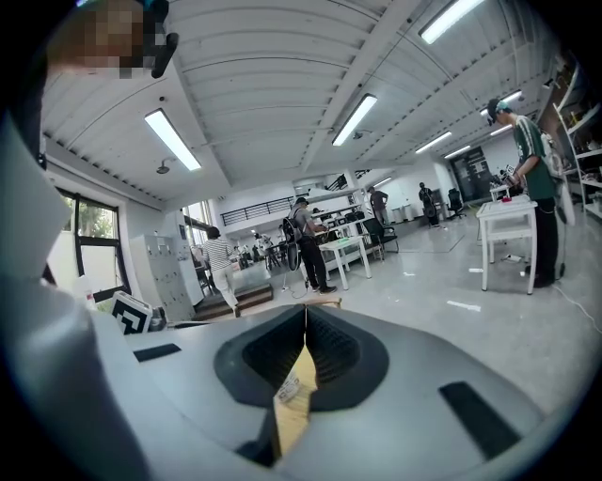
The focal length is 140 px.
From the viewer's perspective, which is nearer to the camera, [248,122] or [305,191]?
[248,122]

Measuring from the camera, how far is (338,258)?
220.3cm

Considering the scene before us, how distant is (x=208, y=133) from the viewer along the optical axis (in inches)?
63.97

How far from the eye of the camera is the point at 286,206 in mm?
4649

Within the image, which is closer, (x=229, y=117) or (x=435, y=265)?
(x=229, y=117)

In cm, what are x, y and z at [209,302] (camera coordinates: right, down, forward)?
(-223.4, 153.9, 275.6)

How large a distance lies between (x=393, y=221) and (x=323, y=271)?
155.70 inches

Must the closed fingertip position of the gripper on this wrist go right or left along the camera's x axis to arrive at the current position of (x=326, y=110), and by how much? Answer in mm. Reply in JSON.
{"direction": "right", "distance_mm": 359}

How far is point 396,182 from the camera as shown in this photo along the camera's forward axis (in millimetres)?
4531

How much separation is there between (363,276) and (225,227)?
13.674ft

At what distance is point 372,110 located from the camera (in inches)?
78.41

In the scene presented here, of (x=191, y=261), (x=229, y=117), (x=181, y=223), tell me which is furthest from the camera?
(x=181, y=223)

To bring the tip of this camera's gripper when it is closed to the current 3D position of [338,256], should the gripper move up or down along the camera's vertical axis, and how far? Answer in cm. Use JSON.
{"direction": "down", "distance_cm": 27.9}

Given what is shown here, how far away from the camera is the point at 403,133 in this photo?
2836 mm

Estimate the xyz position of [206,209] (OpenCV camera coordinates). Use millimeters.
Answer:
(-3485, -917, 4371)

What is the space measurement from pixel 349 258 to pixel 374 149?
10.377ft

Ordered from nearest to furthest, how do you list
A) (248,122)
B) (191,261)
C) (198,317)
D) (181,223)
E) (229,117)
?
(229,117), (248,122), (198,317), (191,261), (181,223)

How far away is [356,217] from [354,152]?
190.2cm

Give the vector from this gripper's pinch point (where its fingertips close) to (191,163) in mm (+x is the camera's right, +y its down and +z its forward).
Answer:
(-1692, -1128, 1538)

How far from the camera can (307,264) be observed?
8.187 feet

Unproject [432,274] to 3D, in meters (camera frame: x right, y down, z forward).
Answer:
(1.817, 0.559, 1.599)

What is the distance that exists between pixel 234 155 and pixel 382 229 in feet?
11.935

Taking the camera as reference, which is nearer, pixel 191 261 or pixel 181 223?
pixel 191 261

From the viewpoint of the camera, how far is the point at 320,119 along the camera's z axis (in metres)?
2.102

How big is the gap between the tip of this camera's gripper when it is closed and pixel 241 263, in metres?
4.980

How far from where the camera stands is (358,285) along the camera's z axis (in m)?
2.227

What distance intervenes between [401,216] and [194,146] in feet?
19.325
